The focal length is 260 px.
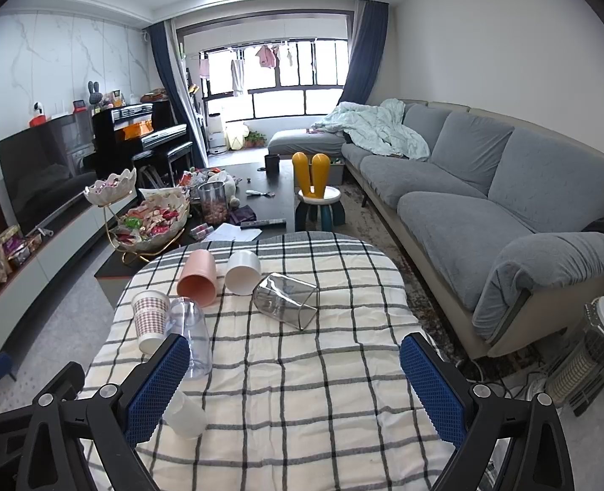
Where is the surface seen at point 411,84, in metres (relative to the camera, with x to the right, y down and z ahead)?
(1.301, -1.921, 2.454)

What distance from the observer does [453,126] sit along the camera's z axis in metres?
1.531

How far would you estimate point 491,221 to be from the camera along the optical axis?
2.878ft

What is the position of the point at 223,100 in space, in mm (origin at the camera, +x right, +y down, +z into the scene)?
(-1424, -2698, 4116)

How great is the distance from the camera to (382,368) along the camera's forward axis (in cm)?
32.6

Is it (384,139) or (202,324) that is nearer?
(202,324)

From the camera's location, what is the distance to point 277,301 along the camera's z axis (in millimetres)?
397

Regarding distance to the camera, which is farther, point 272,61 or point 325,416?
point 272,61

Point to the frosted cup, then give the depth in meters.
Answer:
(185,414), 0.239 meters

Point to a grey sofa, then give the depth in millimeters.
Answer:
(480, 199), 1132 millimeters

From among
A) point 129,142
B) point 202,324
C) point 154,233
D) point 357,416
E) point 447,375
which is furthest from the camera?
point 129,142

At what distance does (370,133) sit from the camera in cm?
210.7

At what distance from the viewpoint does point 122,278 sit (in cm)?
67.3

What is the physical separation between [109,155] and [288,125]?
10.909ft

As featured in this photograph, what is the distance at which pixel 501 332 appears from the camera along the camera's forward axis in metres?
0.509

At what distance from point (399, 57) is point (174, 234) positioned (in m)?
3.465

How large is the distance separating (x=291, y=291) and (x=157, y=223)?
0.585 m

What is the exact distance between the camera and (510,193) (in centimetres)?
98.7

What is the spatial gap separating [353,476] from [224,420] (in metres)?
0.174

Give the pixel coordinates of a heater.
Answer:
[594, 351]
